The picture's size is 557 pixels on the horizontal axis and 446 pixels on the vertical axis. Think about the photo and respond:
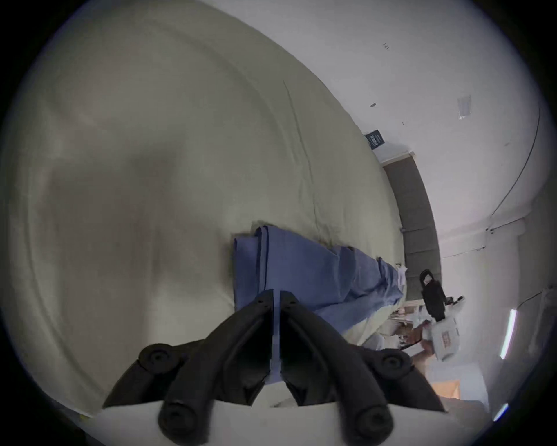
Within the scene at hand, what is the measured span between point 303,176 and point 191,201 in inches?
6.61

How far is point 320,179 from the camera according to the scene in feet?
0.905

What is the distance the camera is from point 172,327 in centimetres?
8.9

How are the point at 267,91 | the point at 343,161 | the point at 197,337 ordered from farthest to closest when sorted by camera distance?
the point at 343,161 > the point at 267,91 > the point at 197,337

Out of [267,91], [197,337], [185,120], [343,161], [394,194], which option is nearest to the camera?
[197,337]

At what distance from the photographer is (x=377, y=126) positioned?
0.926 meters

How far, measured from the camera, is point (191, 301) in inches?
4.12

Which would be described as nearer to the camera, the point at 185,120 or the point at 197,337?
the point at 197,337

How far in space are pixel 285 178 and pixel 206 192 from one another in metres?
0.111

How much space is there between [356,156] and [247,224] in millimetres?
564

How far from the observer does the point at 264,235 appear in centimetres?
15.6

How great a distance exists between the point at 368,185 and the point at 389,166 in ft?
3.015

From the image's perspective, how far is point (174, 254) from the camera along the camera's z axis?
0.104m

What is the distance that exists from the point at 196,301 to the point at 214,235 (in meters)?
0.057

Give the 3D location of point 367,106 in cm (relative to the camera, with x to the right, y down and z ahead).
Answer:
(57.9, -76.6, 79.9)

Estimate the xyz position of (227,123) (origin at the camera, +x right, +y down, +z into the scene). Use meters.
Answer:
(-0.058, -0.114, 0.159)

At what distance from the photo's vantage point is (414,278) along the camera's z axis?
2.668ft

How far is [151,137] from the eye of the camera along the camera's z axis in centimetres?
10.0

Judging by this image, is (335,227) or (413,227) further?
(413,227)

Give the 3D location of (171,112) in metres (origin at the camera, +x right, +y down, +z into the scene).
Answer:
(-0.105, -0.108, 0.113)

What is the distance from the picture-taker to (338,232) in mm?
287

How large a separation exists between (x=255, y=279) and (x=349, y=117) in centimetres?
102.4

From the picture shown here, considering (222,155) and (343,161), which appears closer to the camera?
(222,155)
